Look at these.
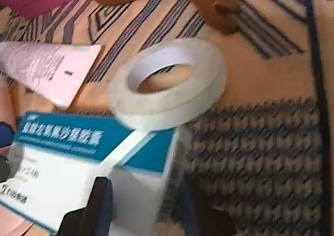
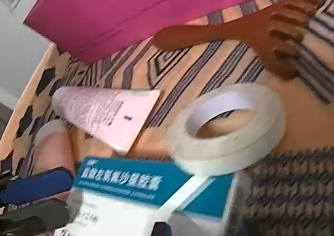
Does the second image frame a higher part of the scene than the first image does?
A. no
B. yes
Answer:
B
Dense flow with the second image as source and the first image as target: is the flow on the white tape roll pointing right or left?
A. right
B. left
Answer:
B
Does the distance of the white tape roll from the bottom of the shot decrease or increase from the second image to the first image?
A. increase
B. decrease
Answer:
A
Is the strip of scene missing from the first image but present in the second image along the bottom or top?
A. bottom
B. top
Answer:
B
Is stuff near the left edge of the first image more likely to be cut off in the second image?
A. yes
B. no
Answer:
B
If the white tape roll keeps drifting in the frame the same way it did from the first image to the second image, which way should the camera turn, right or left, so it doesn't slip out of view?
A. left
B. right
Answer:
B
